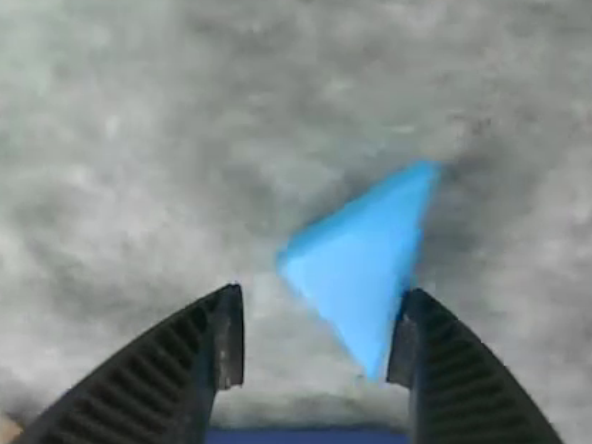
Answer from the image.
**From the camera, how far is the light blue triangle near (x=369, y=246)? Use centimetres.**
11.3 centimetres.

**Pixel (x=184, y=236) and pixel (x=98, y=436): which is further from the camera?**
Pixel (x=184, y=236).

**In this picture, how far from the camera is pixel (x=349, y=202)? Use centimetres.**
12.3 centimetres.

